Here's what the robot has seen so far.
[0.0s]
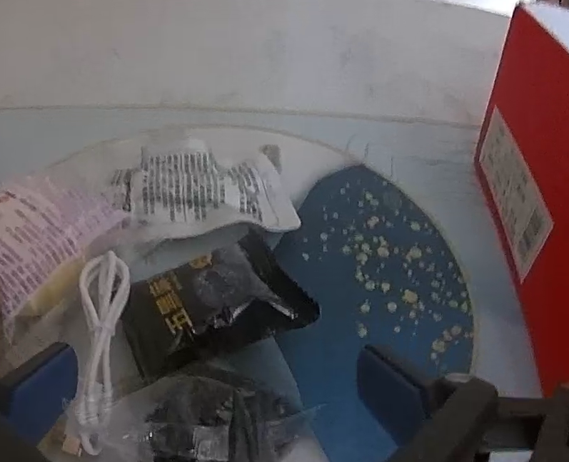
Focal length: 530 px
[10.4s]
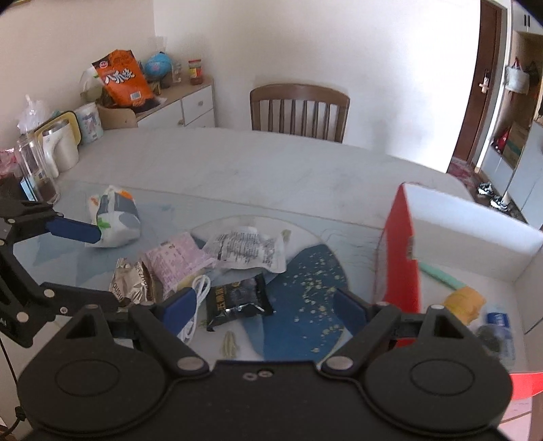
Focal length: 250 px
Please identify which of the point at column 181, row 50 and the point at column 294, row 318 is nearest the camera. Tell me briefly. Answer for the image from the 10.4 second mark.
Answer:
The point at column 294, row 318 is nearer.
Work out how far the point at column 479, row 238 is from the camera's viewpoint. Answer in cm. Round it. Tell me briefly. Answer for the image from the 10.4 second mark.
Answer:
I'd say 25 cm.
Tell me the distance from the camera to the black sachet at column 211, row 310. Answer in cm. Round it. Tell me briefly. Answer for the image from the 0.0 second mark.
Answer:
Around 18 cm.
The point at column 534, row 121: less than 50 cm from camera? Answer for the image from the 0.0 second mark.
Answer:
Yes.
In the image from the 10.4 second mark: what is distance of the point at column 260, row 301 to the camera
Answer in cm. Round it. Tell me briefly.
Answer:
Approximately 24 cm.
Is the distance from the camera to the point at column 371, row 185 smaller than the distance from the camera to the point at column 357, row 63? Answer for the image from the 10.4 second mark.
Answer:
Yes.
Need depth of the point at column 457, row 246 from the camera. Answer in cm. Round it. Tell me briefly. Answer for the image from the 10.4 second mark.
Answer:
About 27 cm.
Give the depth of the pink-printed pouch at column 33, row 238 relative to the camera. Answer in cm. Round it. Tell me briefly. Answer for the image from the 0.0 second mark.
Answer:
I'd estimate 19 cm.
